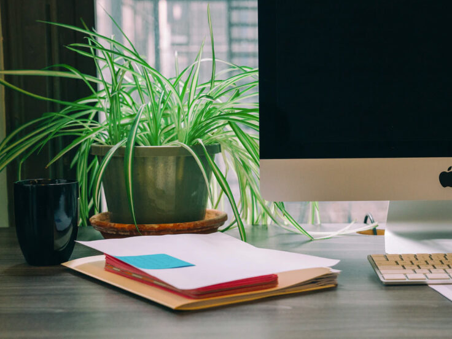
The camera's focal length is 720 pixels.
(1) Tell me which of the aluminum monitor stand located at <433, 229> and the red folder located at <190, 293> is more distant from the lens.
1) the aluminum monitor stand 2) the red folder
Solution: 1
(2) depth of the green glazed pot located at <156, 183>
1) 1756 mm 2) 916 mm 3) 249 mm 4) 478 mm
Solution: 2
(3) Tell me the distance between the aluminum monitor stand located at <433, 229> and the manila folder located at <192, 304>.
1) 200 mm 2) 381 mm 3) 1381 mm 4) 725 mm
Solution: 2
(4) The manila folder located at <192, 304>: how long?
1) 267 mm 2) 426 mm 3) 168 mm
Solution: 1
